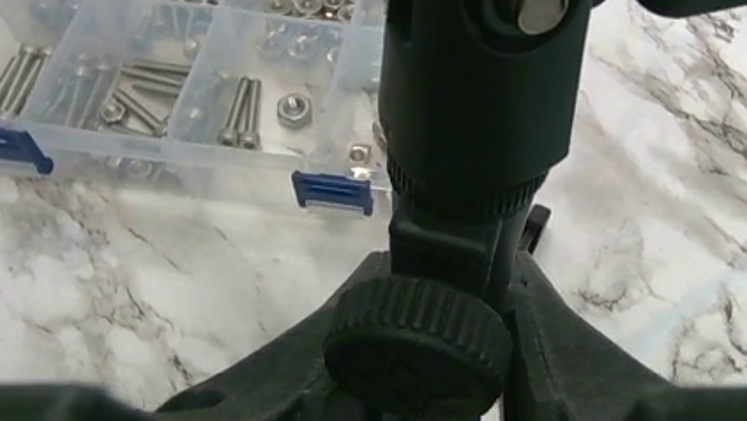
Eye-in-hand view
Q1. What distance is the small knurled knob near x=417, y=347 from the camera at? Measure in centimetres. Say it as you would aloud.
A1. nine centimetres

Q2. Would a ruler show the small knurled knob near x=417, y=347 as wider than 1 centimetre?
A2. yep

